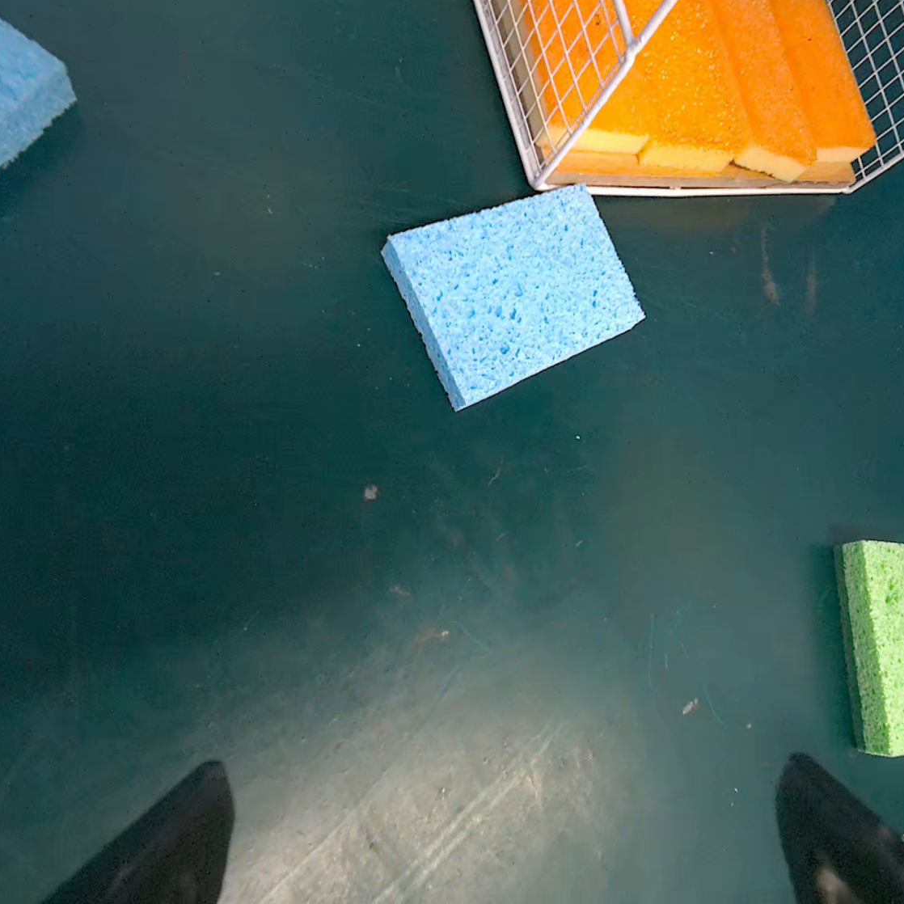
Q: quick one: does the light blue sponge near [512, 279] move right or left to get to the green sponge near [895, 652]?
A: Right
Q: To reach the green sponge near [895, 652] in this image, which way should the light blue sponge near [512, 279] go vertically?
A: Down
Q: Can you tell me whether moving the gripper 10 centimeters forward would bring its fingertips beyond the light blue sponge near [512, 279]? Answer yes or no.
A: No
